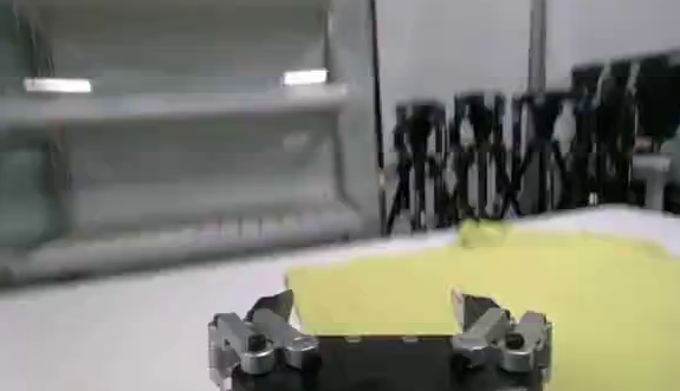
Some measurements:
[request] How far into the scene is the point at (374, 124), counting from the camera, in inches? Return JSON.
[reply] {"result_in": 39.6}
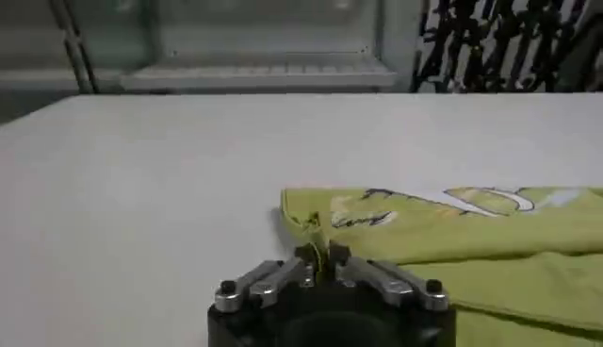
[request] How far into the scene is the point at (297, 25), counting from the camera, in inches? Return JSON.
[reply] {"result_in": 49.2}
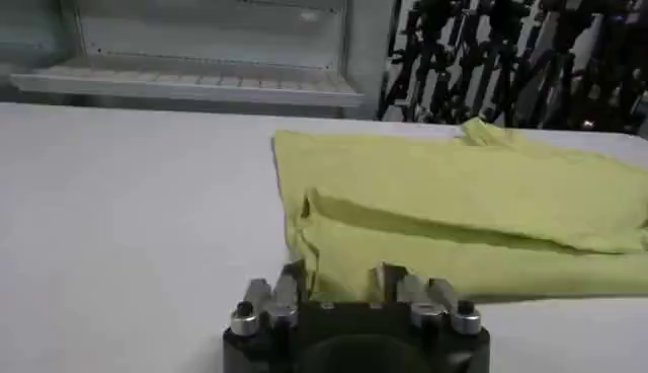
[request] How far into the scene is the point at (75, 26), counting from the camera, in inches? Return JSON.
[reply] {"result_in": 41.8}
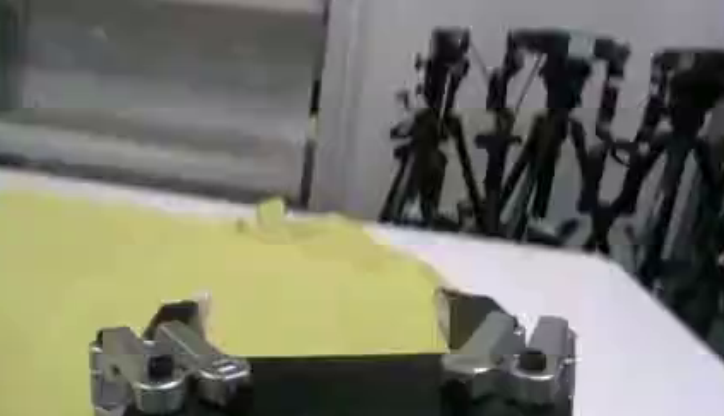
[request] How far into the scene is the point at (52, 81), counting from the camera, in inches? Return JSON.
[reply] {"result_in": 58.8}
